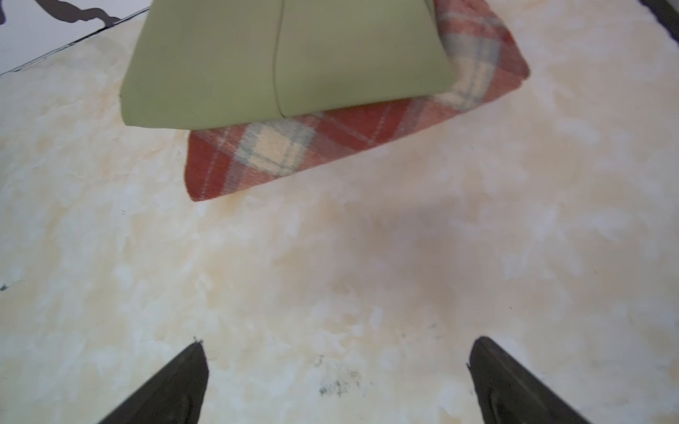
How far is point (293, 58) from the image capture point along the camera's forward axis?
17.2 centimetres

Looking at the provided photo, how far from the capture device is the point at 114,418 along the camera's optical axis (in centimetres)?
6.6

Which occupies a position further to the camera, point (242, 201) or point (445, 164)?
point (242, 201)

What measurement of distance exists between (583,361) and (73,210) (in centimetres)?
42.0

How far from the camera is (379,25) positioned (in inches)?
6.50

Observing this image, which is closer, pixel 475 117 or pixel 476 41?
pixel 476 41

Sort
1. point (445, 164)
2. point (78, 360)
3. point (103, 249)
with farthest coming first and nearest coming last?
point (103, 249) → point (78, 360) → point (445, 164)

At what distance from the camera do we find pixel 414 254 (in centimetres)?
18.0

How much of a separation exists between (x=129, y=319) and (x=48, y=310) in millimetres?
92

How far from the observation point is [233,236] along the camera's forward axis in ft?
0.717

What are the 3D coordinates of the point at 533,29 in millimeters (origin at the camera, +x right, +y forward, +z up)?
(149, 204, 130)

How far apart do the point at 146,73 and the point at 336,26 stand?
0.132m

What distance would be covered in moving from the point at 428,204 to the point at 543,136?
0.284ft

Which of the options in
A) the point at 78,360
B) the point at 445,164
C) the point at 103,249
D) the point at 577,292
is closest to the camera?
the point at 577,292

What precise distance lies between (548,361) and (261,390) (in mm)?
169

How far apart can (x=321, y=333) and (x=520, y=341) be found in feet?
0.381

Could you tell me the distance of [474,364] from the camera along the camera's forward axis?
97mm

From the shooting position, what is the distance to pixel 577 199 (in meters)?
0.164

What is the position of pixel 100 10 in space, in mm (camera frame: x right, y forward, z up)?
(-330, 373, 261)

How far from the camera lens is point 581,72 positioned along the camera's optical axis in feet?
0.608

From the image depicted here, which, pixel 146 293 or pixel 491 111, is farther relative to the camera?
pixel 146 293

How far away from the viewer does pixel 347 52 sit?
168mm

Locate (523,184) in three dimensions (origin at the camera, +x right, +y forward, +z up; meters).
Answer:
(0.119, 0.175, 0.017)
